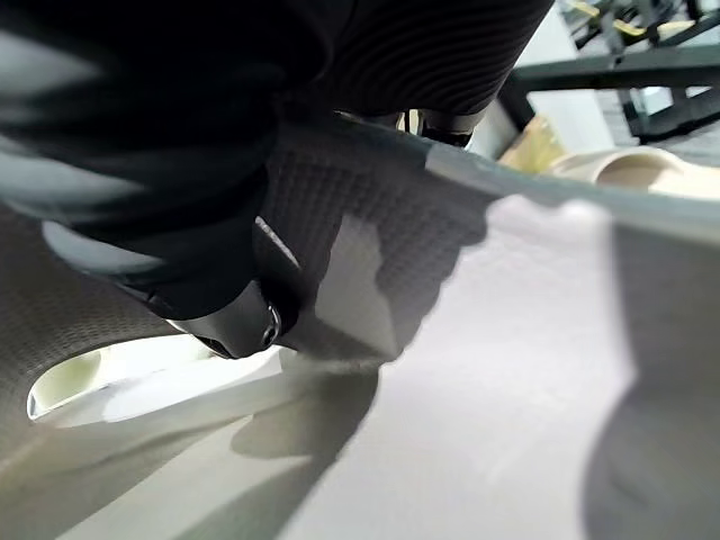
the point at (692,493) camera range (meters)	0.07
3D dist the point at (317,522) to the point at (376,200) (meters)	0.08
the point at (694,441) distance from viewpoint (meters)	0.07
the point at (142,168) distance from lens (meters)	0.05
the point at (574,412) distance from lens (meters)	0.08
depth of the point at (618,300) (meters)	0.07
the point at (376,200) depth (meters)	0.09
